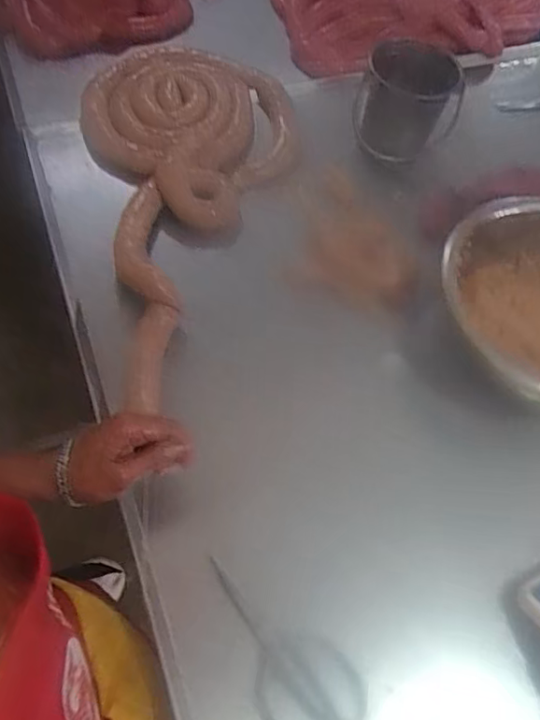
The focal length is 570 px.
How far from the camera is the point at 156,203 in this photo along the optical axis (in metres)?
0.771

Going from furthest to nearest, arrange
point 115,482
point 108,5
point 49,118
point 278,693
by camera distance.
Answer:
point 108,5 → point 49,118 → point 278,693 → point 115,482

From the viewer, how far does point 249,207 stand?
0.812 meters

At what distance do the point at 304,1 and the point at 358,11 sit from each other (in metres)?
0.109

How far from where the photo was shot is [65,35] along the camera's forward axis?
94.0 cm

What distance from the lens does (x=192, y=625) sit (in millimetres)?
566

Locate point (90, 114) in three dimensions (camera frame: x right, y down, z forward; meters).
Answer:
(-0.269, -0.366, 0.849)

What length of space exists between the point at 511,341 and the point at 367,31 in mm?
620

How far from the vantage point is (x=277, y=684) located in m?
0.550

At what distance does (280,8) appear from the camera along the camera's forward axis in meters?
1.084

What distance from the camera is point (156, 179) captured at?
0.801 metres

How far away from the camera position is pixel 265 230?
2.597 feet

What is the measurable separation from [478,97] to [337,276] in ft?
1.649

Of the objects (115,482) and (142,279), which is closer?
(115,482)

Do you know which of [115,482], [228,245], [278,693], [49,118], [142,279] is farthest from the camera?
[49,118]

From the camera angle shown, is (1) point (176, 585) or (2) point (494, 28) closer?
(1) point (176, 585)

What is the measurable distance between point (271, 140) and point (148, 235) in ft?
0.910

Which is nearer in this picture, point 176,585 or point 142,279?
point 176,585

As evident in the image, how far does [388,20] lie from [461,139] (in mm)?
251

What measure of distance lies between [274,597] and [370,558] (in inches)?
4.50

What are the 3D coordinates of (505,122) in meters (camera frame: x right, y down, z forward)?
(0.420, -0.423, 1.012)

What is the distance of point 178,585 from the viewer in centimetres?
57.8

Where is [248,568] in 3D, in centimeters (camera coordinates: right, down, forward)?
(-2.3, 21.8, 59.6)
